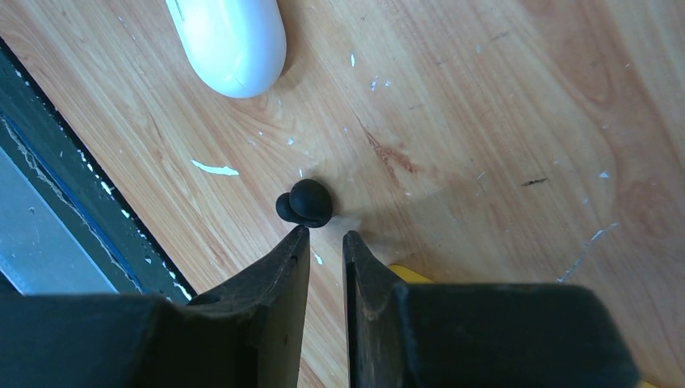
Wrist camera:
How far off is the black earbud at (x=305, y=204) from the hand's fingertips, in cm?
1.6

